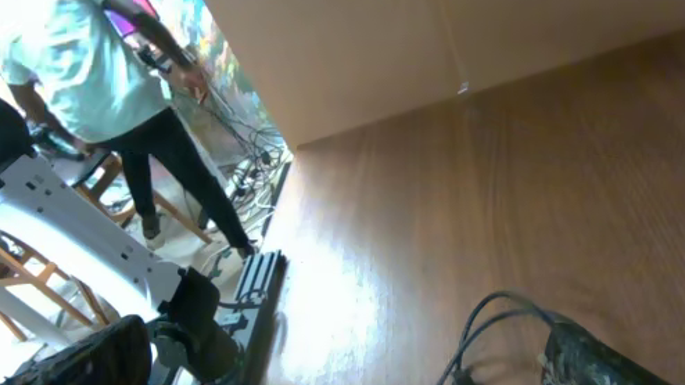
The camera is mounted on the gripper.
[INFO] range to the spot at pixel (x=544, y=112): 75cm
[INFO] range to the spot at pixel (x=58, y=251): 43cm
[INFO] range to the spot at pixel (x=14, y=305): 160cm
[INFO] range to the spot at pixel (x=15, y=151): 41cm
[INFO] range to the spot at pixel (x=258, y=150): 276cm
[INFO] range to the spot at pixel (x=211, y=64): 244cm
